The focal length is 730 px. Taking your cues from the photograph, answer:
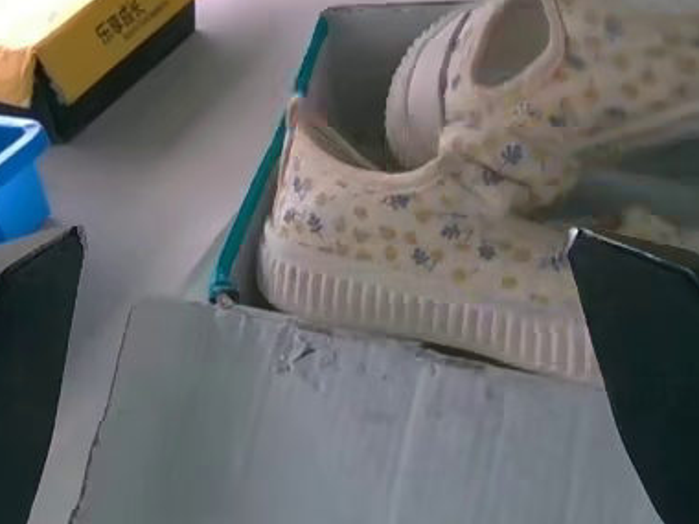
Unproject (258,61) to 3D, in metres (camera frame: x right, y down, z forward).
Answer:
(-0.069, -0.153, 0.539)

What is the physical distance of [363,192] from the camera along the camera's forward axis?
235mm

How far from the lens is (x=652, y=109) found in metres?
0.21

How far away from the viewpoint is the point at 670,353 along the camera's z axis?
0.09 meters

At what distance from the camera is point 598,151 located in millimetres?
219

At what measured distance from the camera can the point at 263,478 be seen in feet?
0.69

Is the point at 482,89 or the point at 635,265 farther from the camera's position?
the point at 482,89

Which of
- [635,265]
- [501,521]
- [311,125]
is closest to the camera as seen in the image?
[635,265]

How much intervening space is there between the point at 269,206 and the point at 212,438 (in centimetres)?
9.0

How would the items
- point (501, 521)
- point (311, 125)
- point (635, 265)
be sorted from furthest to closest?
point (311, 125) > point (501, 521) > point (635, 265)

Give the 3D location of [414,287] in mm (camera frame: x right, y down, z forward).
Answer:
(19, 8, 229)

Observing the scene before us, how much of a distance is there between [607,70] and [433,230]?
6.7 centimetres

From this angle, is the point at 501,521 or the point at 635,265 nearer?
the point at 635,265

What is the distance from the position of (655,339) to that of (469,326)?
0.443 ft

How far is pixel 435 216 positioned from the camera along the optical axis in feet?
0.75

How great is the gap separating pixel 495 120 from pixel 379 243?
2.04 inches

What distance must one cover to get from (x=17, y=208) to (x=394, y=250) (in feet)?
0.80

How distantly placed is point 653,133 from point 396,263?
82 mm

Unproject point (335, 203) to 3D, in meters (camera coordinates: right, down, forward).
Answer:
(-0.005, -0.020, 0.238)

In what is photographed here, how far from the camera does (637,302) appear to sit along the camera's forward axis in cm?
9.2

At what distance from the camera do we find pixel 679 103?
20.4 centimetres

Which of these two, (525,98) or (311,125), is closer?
(525,98)

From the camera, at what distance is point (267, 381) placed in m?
0.22
